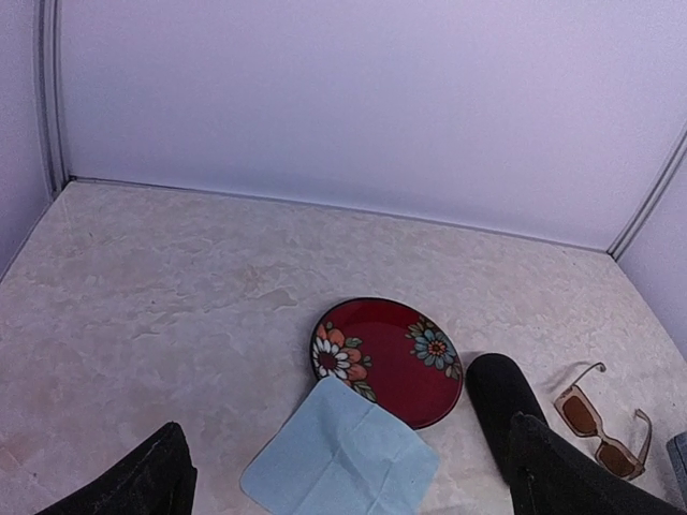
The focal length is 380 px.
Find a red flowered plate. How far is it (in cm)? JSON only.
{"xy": [376, 343], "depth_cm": 38.7}
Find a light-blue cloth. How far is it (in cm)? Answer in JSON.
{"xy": [341, 456], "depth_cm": 28.5}
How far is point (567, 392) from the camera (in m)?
0.370
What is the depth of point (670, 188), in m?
0.654
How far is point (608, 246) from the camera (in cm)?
80.1
